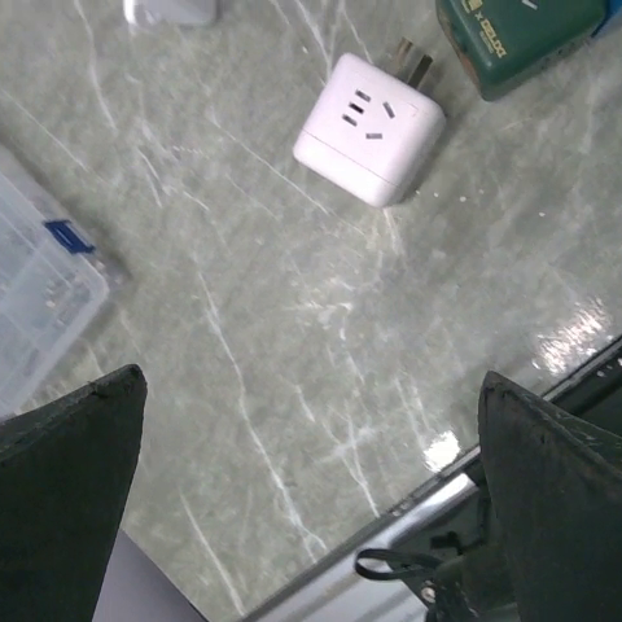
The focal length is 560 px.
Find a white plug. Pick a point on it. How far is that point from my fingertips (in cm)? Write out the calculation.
Where the fingertips would meet: at (311, 380), depth ~ 14.9 cm
White plug: at (371, 130), depth ~ 27.0 cm
Ahead = object depth - fingertip depth = 27.0 - 14.9 = 12.1 cm
Right of the fingertips ~ 2.4 cm
Down from the fingertips ~ -10.6 cm
Straight-line distance = sqrt(ahead**2 + right**2 + down**2) = sqrt(12.1**2 + 2.4**2 + (-10.6)**2) = 16.3 cm
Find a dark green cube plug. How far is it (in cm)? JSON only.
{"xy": [508, 35], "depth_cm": 24.3}
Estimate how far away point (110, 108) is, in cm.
36.2
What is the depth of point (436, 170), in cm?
32.1
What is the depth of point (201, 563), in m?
0.425
